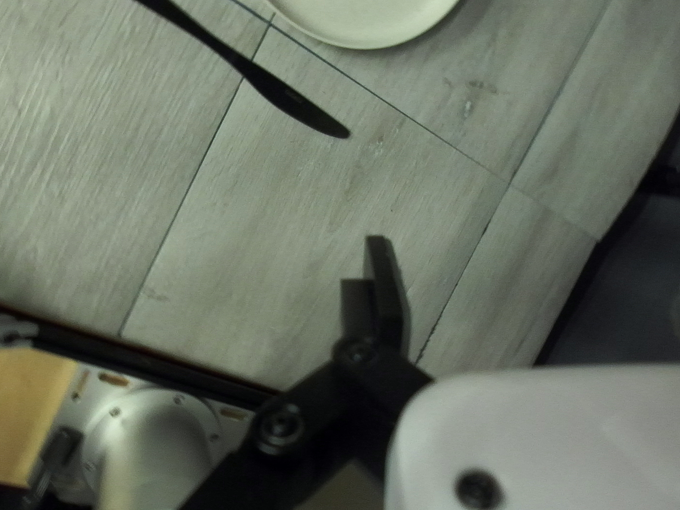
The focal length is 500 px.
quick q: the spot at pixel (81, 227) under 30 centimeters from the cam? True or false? false
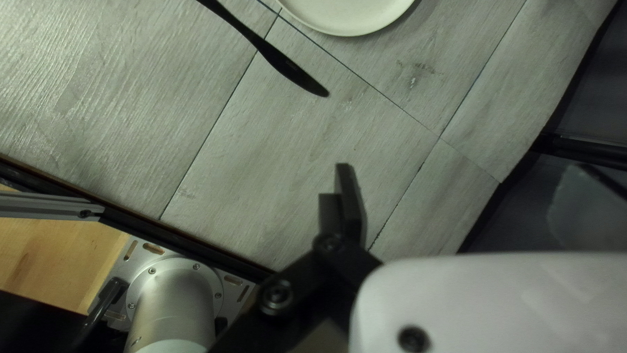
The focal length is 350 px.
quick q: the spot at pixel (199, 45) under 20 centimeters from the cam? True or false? false
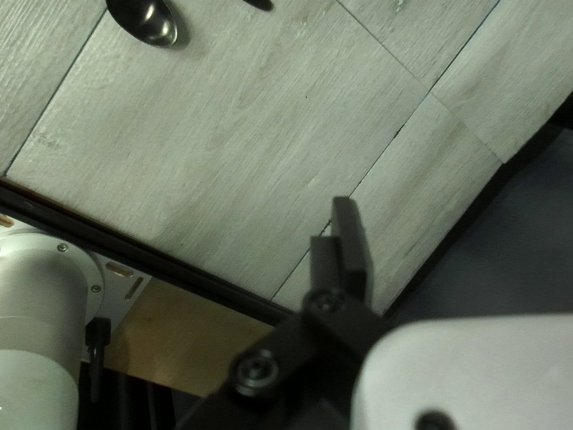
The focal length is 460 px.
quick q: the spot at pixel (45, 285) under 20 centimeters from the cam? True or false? false
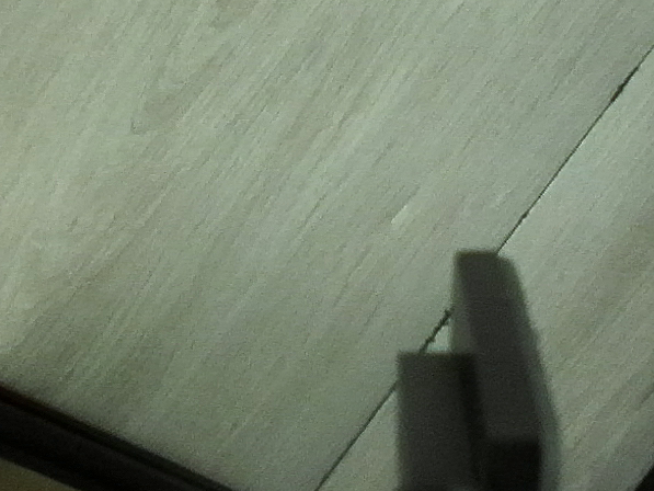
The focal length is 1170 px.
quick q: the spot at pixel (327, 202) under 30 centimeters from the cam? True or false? false
